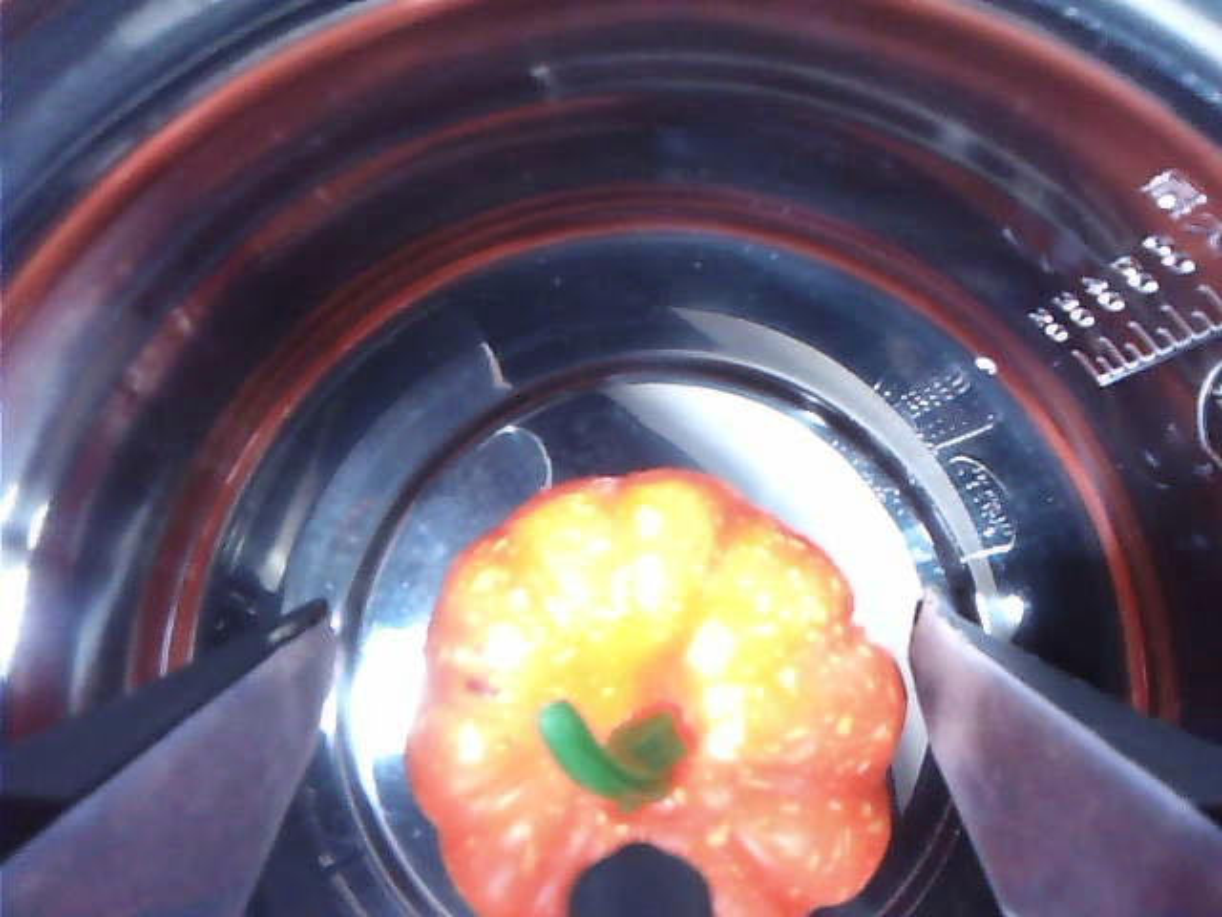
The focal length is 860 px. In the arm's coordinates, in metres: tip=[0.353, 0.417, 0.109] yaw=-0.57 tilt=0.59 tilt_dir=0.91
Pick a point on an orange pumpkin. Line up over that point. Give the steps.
Orange pumpkin: at (669, 669)
Where the gripper would land: (625, 622)
Gap right in the picture ≈ 0.004 m
Gap up in the picture ≈ -0.007 m
Picture right, in the arm's axes = (cos(yaw), sin(yaw)) = (cos(-0.57), sin(-0.57)) = (0.842, -0.540)
Picture up, in the arm's axes = (-sin(yaw), cos(yaw)) = (0.540, 0.842)
Move = gap right × picture right + gap up × picture up = 0.004 × (0.842, -0.540) + (-0.007) × (0.540, 0.842) = (0.000, -0.008) m
New position = tip + move = (0.353, 0.417) + (0.000, -0.008) = (0.353, 0.409) m
Length of the move = √(0.000² + (-0.008)²) = 0.008 m
Lined up already (within 0.02 m)? 0.008 < 0.02, so yes
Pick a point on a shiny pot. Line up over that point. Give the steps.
Shiny pot: at (1070, 251)
Where the gripper would land: (625, 622)
Gap right in the picture ≈ 0.068 m
Gap up in the picture ≈ 0.058 m
Picture right, in the arm's axes = (cos(yaw), sin(yaw)) = (cos(-0.57), sin(-0.57)) = (0.842, -0.540)
Picture up, in the arm's axes = (-sin(yaw), cos(yaw)) = (0.540, 0.842)
Move = gap right × picture right + gap up × picture up = 0.068 × (0.842, -0.540) + 0.058 × (0.540, 0.842) = (0.089, 0.012) m
New position = tip + move = (0.353, 0.417) + (0.089, 0.012) = (0.442, 0.429) m
Length of the move = √(0.089² + 0.012²) = 0.090 m
Lined up already (within 0.02 m)? 0.090 ≥ 0.02, so no
